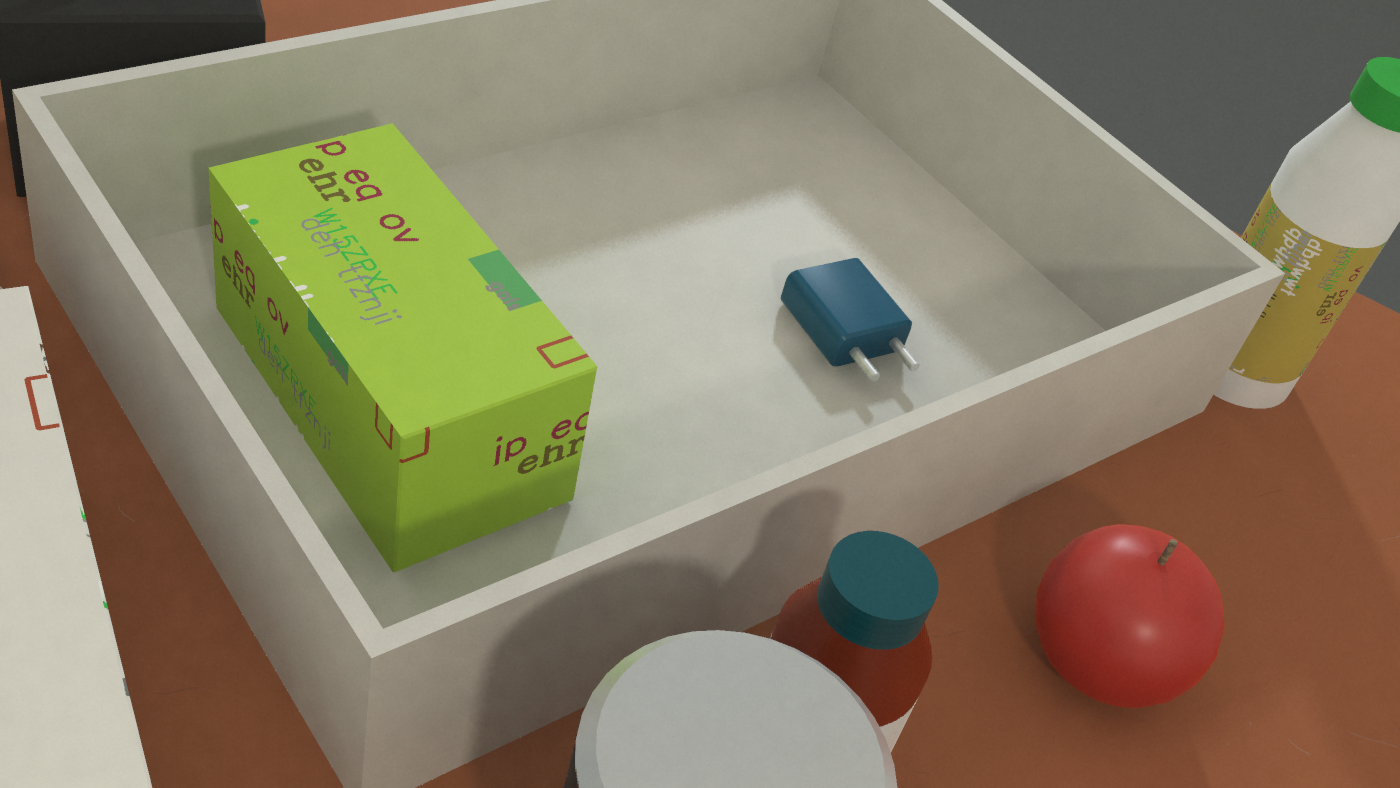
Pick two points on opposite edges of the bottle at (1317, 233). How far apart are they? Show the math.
Real size: about 4.7 cm
Opposite edges: (1262, 199), (1370, 266)
Size in pixels = sqrt((1370 - 1262)^2 + (266 - 199)^2) = 127 px
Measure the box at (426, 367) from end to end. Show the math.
Real size: about 15.3 cm
Opposite edges: (282, 150), (526, 517)
Size in pixels = sqrt((526 - 282)^2 + (517 - 150)^2) = 441 px
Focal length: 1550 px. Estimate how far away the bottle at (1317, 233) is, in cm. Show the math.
Depth = focal length * real size / size in pixels = 1550 * 4.7 / 127 = 57.4 cm
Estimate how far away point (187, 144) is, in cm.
56.7
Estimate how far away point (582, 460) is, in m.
0.547
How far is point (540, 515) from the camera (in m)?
0.525
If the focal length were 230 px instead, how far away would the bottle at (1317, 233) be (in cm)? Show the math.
Depth = focal length * real size / size in pixels = 230 * 4.7 / 127 = 8.5 cm
